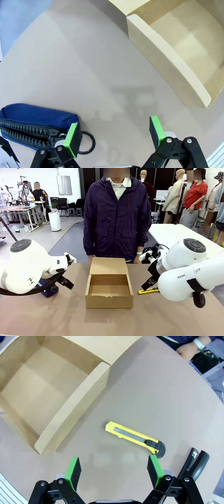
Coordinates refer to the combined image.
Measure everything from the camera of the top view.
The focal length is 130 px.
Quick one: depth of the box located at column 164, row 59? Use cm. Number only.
17.9
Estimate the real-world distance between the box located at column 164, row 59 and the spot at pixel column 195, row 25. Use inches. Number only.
6.9
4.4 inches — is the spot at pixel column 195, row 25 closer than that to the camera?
no
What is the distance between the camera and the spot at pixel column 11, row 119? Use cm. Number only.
19.3
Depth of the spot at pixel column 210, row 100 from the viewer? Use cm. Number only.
14.4
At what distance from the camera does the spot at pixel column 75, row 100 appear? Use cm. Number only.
26.7
